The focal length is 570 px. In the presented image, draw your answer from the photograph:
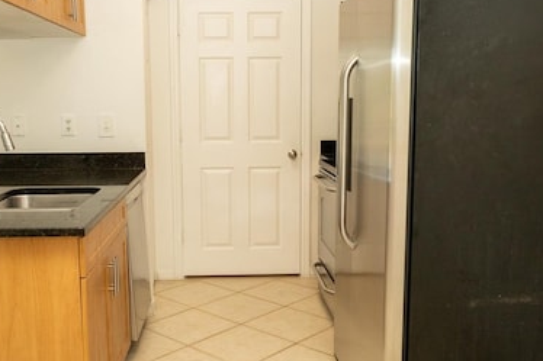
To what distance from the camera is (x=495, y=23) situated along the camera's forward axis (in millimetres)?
1815

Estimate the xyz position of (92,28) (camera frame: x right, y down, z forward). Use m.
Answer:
(-1.02, -0.87, 3.14)

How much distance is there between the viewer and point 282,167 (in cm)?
404

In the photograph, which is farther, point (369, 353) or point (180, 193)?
point (180, 193)

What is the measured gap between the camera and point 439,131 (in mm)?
1835

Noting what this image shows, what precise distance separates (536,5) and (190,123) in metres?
2.54

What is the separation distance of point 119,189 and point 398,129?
1302mm

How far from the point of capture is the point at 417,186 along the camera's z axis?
1847 millimetres

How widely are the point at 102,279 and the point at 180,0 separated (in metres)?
2.34

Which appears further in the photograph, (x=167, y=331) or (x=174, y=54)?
(x=174, y=54)

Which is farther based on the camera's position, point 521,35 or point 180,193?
point 180,193

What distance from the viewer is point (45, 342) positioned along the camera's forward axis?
6.01ft

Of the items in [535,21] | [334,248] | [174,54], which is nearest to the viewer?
[535,21]

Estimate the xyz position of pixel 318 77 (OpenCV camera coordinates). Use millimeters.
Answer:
(325, -721, 3975)

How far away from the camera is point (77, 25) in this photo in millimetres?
2933

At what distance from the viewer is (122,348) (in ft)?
8.20

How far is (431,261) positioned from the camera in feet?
6.21

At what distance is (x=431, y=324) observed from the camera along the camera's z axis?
75.9 inches

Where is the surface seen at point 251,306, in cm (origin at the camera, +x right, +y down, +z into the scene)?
(-13, 79, 356)

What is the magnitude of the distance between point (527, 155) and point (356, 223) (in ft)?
2.12

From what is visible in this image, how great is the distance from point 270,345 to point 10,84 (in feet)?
6.75

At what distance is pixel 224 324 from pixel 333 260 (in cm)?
73

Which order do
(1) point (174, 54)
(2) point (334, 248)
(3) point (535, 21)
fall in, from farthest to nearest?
(1) point (174, 54)
(2) point (334, 248)
(3) point (535, 21)
